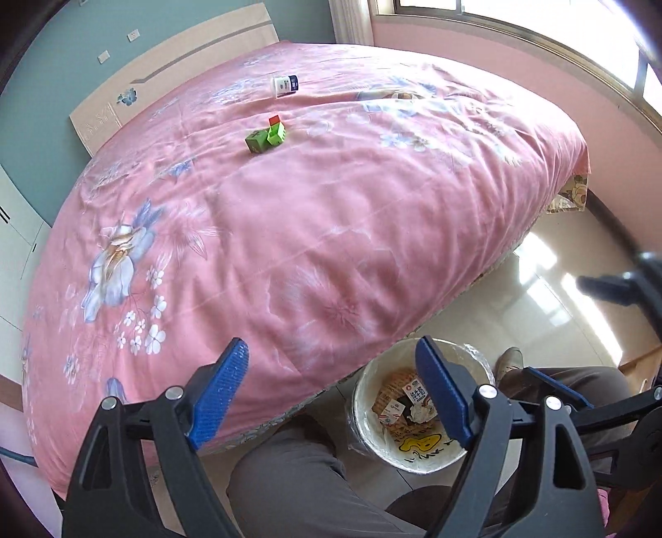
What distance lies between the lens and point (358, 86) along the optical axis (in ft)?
1.50

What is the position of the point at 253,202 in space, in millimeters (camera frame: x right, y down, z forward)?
(-98, -89, 291)

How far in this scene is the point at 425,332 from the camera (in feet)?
2.32

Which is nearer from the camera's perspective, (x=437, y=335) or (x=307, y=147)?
(x=307, y=147)

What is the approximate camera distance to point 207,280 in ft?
0.80

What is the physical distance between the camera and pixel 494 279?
0.75 meters

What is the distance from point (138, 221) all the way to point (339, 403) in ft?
2.16

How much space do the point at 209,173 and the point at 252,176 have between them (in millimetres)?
109

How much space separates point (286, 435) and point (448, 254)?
1.265 feet

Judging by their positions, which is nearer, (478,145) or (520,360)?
(478,145)

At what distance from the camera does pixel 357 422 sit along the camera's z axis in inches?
14.46

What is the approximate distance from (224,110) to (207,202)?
17.57 inches

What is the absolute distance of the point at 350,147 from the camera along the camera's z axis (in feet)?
1.03

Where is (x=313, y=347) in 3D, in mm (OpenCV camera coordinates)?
(-20, 71, 243)

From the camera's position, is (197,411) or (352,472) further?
(352,472)

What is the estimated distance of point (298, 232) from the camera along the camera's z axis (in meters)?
0.25

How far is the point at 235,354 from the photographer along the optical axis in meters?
0.11

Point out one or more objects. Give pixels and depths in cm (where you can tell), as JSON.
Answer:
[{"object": "pink floral bed", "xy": [289, 231], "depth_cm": 25.6}, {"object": "white trash bin", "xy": [366, 397]}, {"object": "white-and-blue carton", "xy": [285, 85], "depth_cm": 47.8}]
